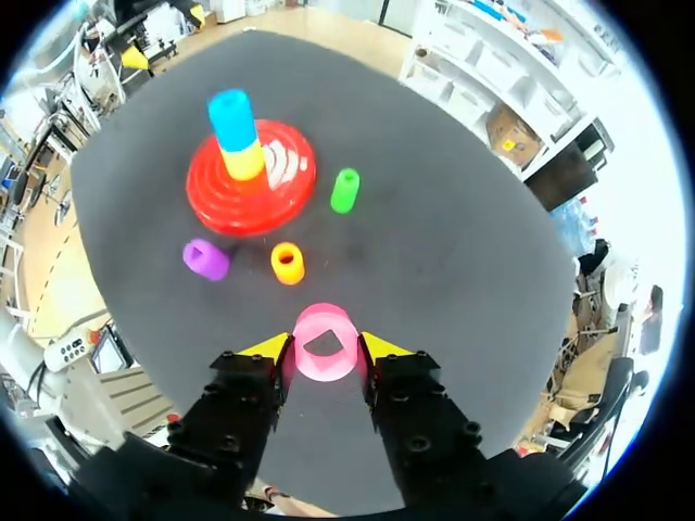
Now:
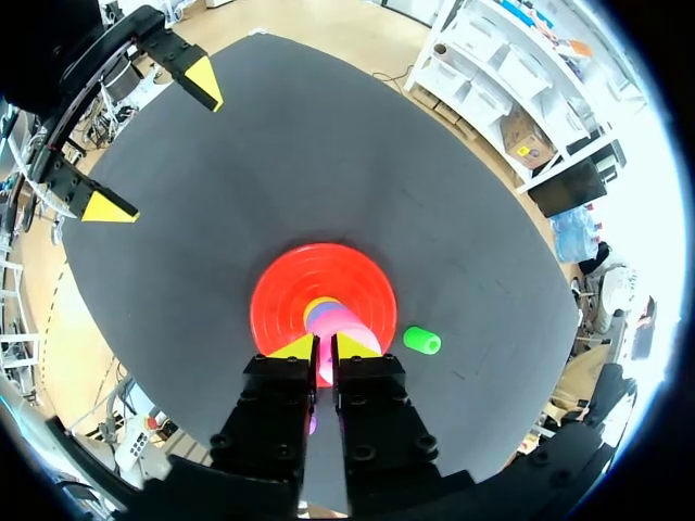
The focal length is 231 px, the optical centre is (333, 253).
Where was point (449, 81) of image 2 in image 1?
[432, 84]
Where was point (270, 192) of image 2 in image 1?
hidden
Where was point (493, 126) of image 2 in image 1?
[478, 124]
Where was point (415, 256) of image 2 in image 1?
[343, 141]
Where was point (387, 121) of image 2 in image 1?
[334, 72]
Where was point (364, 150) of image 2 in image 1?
[310, 85]
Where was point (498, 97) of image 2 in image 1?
[480, 95]
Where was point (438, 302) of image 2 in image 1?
[367, 177]
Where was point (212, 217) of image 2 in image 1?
[192, 125]
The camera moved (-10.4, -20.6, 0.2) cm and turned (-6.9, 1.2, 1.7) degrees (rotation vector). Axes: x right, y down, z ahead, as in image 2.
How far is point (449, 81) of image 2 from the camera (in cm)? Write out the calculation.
In image 1: (432, 84)
Lens distortion: too large to triangulate
Depth by eye ≈ 96.3 cm
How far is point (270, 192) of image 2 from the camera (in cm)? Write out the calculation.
In image 1: hidden, so can't triangulate
Depth by eye ≈ 27.9 cm
